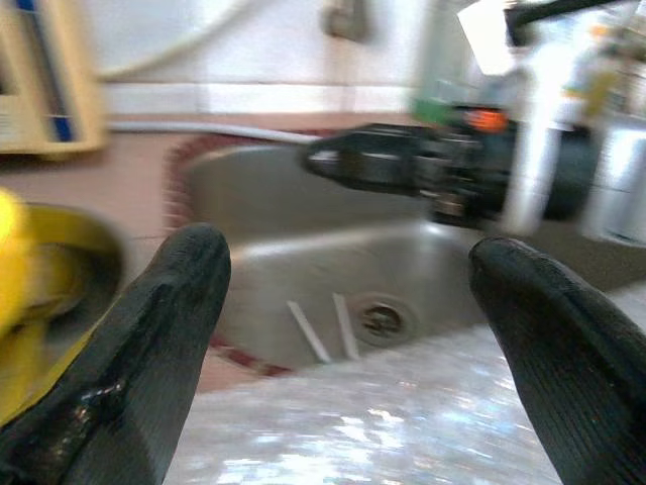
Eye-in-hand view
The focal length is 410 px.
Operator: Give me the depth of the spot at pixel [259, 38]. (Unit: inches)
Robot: 18.4 inches
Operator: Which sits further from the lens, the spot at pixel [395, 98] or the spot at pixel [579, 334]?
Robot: the spot at pixel [395, 98]
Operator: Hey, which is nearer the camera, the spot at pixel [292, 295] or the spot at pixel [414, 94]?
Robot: the spot at pixel [292, 295]
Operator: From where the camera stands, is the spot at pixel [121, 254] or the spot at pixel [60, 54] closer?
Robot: the spot at pixel [121, 254]
